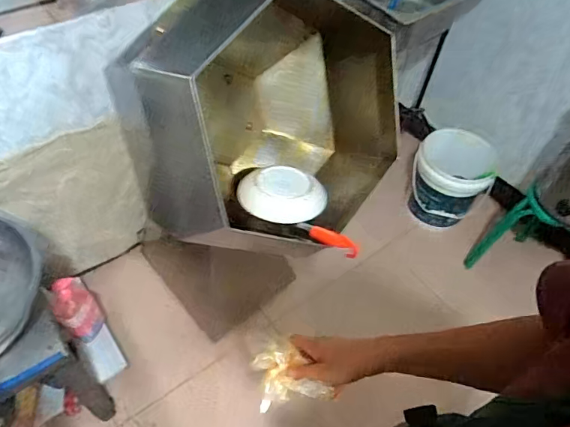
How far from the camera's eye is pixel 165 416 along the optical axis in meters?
1.407

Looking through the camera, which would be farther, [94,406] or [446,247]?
[446,247]

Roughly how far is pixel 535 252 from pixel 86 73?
1.787 m

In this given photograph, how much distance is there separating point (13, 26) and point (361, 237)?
1.366m

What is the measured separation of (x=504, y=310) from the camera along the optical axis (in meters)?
1.804

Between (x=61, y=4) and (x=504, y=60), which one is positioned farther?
(x=504, y=60)

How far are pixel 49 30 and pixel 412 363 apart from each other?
3.552 ft

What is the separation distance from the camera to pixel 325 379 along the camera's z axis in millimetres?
586

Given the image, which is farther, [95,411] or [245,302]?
[245,302]

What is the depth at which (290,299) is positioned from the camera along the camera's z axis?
5.622ft

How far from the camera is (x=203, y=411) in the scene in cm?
145.2

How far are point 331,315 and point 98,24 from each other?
4.159 feet

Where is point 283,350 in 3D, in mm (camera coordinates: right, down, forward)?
(-2, 189, 606)

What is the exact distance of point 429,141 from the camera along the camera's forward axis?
1705mm

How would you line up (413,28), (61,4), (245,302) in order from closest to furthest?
(61,4) < (413,28) < (245,302)

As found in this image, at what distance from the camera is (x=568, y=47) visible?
1.499 metres

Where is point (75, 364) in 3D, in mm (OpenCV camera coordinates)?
(-633, 456, 1334)

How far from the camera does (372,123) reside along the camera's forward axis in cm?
116.5

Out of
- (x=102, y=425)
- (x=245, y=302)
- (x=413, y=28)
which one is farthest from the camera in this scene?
(x=245, y=302)

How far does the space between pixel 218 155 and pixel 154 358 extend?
31.77 inches

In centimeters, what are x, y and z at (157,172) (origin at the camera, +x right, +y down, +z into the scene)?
(-25.2, -8.1, 87.0)

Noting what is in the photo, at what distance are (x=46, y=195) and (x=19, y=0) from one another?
546mm

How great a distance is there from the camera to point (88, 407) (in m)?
1.313
